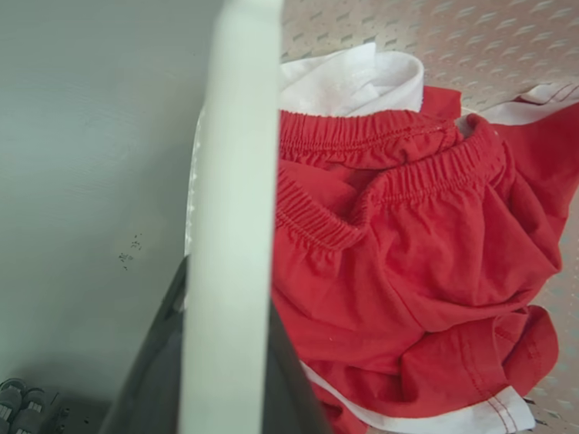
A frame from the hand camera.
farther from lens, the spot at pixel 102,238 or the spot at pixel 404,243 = spot at pixel 102,238
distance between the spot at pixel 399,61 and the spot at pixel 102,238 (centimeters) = 27.8
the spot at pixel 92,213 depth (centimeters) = 32.2
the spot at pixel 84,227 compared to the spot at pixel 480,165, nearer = spot at pixel 480,165
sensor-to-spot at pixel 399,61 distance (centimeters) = 19.4
